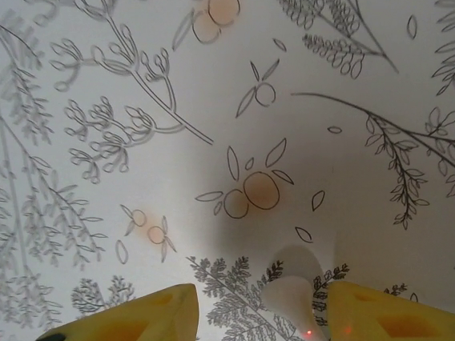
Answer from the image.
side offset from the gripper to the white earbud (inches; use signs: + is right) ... 0.3
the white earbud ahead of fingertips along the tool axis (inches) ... 0.4
